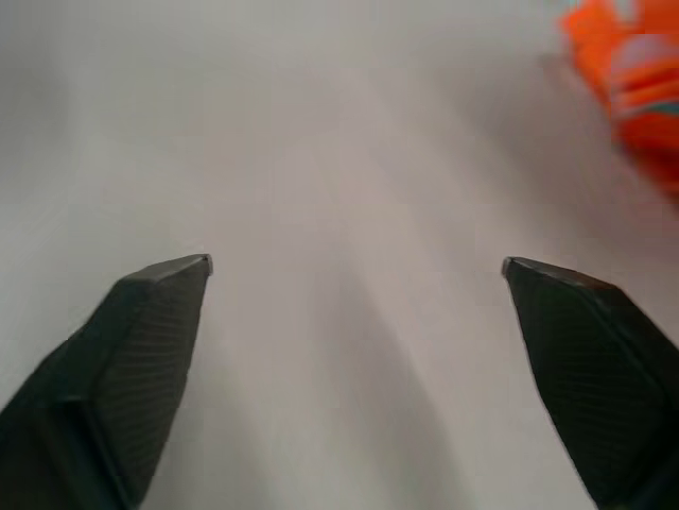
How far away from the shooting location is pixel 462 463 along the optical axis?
124 mm

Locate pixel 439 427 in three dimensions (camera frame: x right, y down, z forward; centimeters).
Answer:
(3.3, 5.5, 13.1)

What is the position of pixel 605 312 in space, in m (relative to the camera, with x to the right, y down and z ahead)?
(0.043, 0.009, 0.066)

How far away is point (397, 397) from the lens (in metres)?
0.138

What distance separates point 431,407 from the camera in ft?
0.444

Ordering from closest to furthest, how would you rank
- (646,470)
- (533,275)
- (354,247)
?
(646,470), (533,275), (354,247)

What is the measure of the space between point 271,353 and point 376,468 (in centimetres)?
5.0

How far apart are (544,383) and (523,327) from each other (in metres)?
0.014

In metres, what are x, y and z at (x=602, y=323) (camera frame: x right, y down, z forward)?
(0.042, 0.011, 0.065)

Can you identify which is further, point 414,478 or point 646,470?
point 414,478

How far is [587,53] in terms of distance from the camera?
231mm

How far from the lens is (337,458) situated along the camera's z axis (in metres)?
0.127

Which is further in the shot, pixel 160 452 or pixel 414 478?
pixel 414 478

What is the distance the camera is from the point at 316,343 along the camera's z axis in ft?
0.487

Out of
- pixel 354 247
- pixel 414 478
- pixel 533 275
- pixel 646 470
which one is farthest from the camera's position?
pixel 354 247

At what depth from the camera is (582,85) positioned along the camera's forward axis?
26.1cm

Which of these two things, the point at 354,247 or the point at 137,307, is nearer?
the point at 137,307

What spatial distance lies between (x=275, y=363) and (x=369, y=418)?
36 mm

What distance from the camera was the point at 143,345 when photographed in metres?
0.066

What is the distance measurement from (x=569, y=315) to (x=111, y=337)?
75mm

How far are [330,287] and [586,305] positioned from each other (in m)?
0.103

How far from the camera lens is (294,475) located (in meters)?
0.123
